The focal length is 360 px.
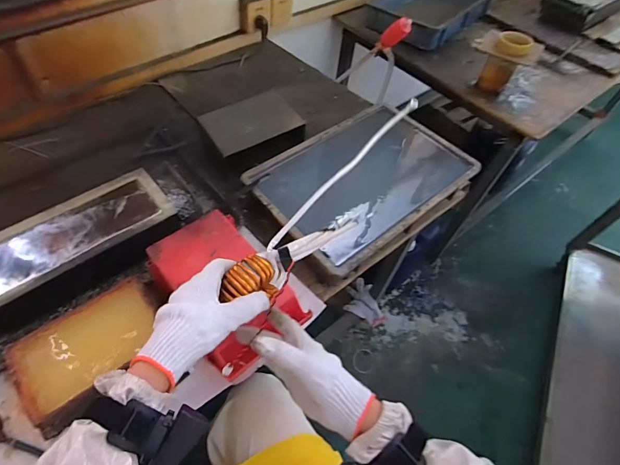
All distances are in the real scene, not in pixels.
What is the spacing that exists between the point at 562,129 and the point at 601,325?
4.363 feet

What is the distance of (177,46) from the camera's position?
102.8 centimetres

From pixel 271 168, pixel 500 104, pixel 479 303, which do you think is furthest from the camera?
pixel 479 303

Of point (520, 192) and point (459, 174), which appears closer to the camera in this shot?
point (459, 174)

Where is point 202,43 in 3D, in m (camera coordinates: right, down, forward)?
(-0.328, -0.569, 1.081)

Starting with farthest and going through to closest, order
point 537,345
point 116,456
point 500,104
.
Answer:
1. point 537,345
2. point 500,104
3. point 116,456

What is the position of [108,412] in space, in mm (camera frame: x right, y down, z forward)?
(-167, 148, 286)

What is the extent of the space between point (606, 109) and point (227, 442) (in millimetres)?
2764

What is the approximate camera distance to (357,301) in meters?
1.401

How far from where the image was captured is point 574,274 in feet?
5.332

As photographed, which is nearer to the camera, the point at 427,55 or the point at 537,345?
the point at 427,55

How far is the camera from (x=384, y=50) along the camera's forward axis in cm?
121.5

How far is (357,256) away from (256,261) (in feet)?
0.869

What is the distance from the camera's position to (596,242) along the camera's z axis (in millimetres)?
1680

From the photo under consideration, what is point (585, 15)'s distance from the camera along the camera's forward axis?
1.342 meters

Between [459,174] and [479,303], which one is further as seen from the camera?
[479,303]

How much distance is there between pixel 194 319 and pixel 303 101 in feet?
2.689

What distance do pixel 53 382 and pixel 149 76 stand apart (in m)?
0.843

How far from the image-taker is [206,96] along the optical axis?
100.4 cm

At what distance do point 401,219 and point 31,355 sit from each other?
2.074 feet

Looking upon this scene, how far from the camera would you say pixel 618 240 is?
1.596m

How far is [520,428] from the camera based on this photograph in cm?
125.0

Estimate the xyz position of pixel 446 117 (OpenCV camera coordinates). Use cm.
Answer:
(83.7, -71.5, 232.8)
